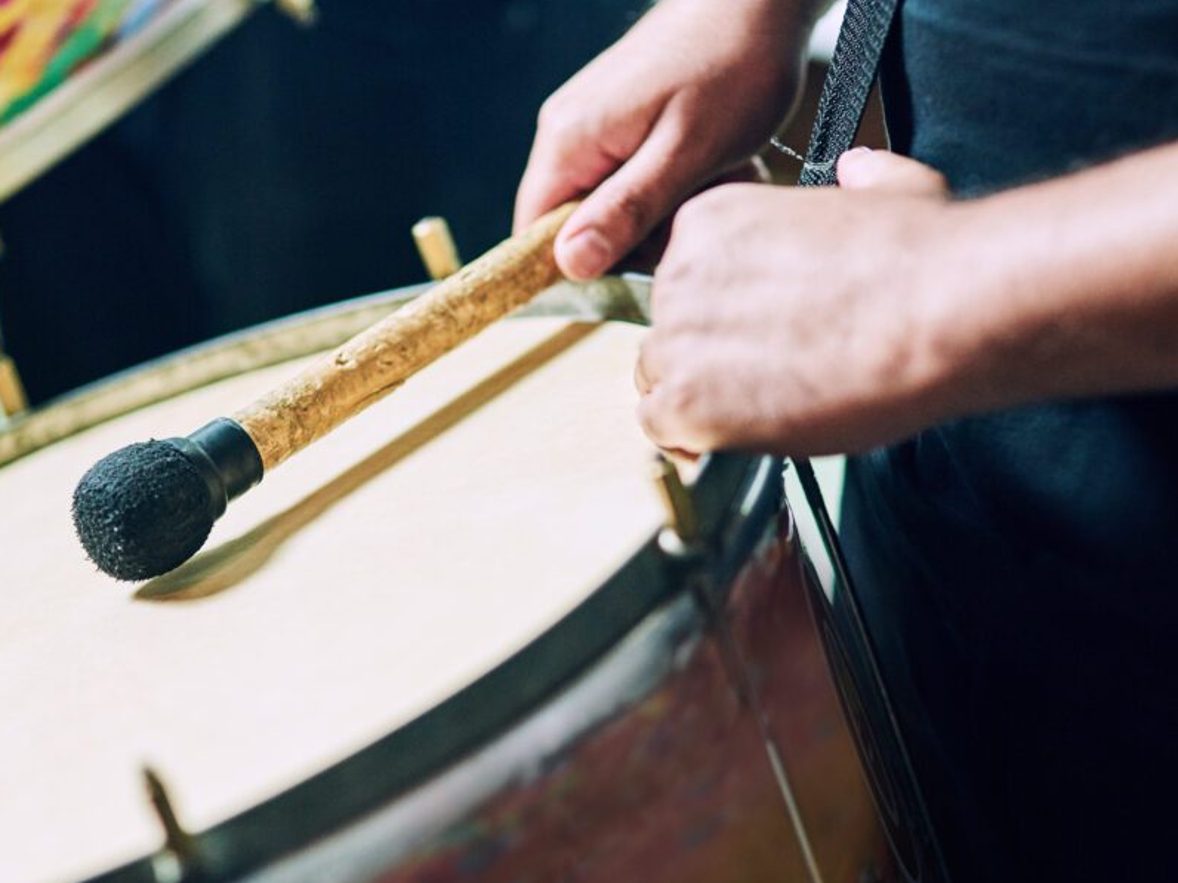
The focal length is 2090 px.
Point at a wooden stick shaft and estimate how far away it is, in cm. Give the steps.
Position in the image: (403, 342)
Edges: (255, 441), (573, 206)
Span in the image = sqrt((573 - 255)^2 + (441 - 206)^2) = 395 px
Real span ≈ 13.0 cm
Distance from the camera = focal length * real span / span in the image = 2090 * 13.0 / 395 = 68.8 cm
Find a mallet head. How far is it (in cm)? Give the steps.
Position in the image: (162, 499)
Edges: (83, 549), (250, 441)
Span in the image = sqrt((250 - 83)^2 + (549 - 441)^2) = 199 px
Real span ≈ 6.0 cm
Distance from the camera = focal length * real span / span in the image = 2090 * 6.0 / 199 = 63.0 cm
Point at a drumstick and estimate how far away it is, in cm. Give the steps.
Position in the image: (290, 416)
Edges: (85, 547), (571, 207)
Span in the image = sqrt((571 - 85)^2 + (547 - 207)^2) = 593 px
Real span ≈ 19.0 cm
Distance from the camera = focal length * real span / span in the image = 2090 * 19.0 / 593 = 67.0 cm
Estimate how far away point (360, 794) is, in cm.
51.7
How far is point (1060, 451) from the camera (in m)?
0.636
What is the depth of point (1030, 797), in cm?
67.5
